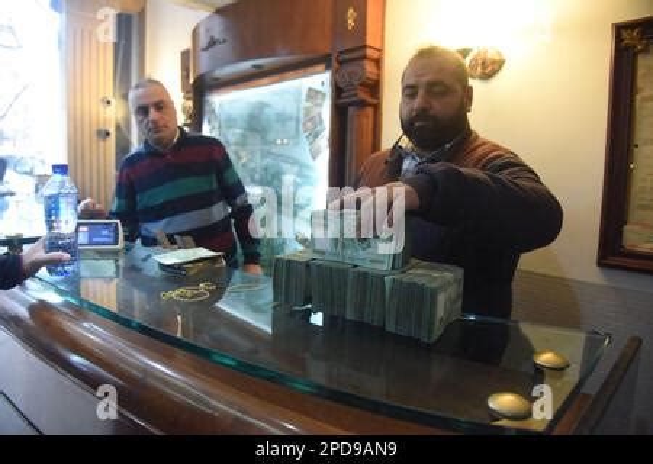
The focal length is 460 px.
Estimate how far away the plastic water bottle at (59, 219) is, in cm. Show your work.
Endpoints: (59, 163), (59, 276)
True size: about 35.3 cm
Size in the image = 276 - 163 = 113 px
Depth = focal length * true size / size in the image = 460 * 35.3 / 113 = 143.7 cm
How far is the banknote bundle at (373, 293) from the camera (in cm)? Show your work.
Endpoints: (372, 269), (361, 322)
True size: about 8.9 cm
Size in the image = sqrt((372 - 361)^2 + (322 - 269)^2) = 54 px
Depth = focal length * true size / size in the image = 460 * 8.9 / 54 = 75.8 cm
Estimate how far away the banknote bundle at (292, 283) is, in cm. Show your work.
Endpoints: (292, 253), (292, 307)
True size: about 10.1 cm
Size in the image = 307 - 253 = 54 px
Depth = focal length * true size / size in the image = 460 * 10.1 / 54 = 86.0 cm
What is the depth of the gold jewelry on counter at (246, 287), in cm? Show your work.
Endpoints: (226, 288), (265, 285)
True size: about 9.2 cm
Size in the image = sqrt((265 - 226)^2 + (288 - 285)^2) = 39 px
Depth = focal length * true size / size in the image = 460 * 9.2 / 39 = 108.5 cm
